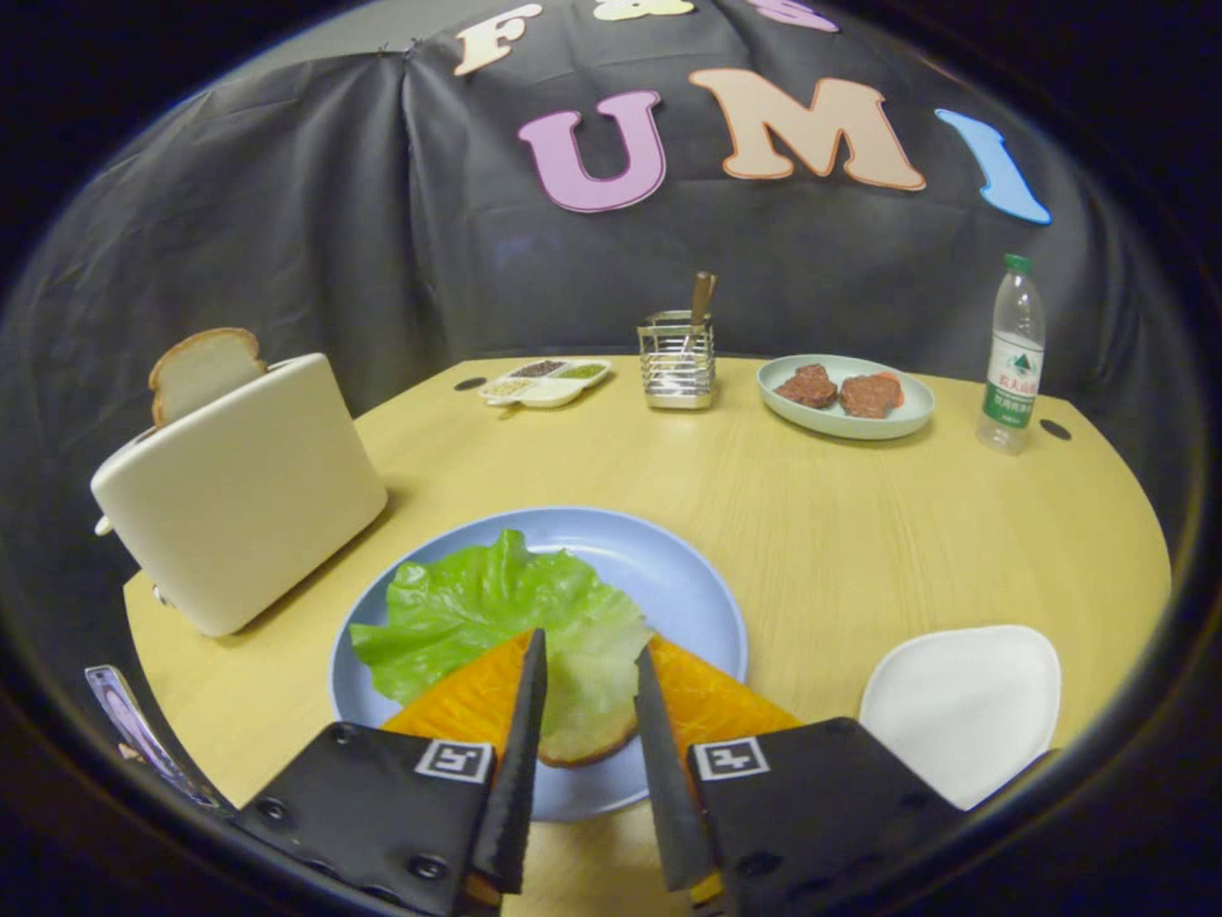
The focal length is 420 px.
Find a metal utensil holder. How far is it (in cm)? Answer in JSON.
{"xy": [676, 361], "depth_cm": 42.9}
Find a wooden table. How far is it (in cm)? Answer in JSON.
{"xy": [856, 522], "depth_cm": 24.3}
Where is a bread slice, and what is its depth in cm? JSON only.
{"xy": [575, 745], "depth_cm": 12.3}
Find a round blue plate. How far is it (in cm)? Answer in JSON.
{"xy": [677, 580], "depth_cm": 20.8}
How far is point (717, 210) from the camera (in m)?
0.552
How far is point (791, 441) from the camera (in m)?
0.345
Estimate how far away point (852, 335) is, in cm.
57.8
